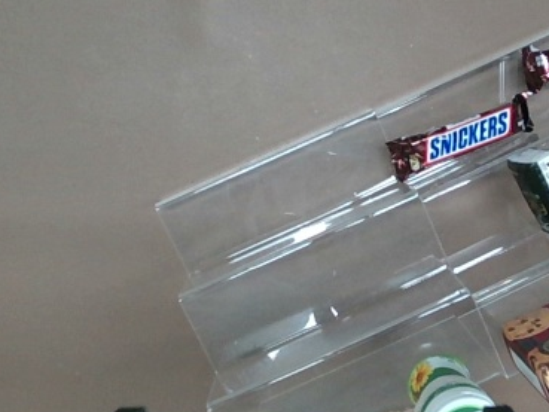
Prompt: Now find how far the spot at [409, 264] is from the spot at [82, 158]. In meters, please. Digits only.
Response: 0.325

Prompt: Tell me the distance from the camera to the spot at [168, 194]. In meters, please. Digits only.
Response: 0.582

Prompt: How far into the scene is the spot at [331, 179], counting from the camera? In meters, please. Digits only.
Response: 0.568

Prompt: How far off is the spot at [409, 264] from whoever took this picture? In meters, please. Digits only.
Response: 0.563

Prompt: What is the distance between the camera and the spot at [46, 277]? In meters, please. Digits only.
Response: 0.603

